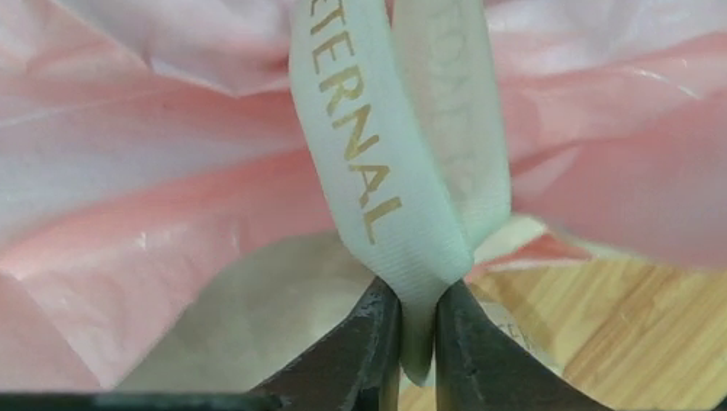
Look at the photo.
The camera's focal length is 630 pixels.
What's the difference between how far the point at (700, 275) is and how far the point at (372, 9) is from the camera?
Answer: 10.5 cm
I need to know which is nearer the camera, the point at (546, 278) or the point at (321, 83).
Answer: The point at (321, 83)
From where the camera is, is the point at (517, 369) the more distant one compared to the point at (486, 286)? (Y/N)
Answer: N
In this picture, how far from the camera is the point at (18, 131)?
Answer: 14.8 cm
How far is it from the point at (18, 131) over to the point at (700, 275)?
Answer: 23.0 cm
